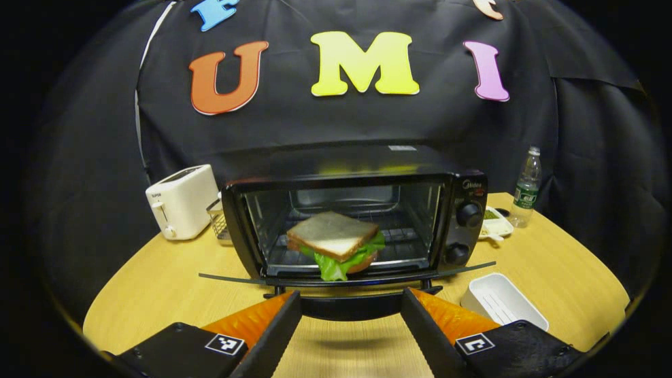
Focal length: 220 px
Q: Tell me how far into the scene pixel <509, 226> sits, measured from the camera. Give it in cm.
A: 34.8 cm
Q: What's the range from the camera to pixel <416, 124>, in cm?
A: 59.6 cm
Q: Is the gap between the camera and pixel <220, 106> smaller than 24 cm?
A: no
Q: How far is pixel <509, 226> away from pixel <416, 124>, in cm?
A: 41.8 cm
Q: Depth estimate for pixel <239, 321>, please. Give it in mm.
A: 88 mm
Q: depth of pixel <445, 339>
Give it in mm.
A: 64 mm
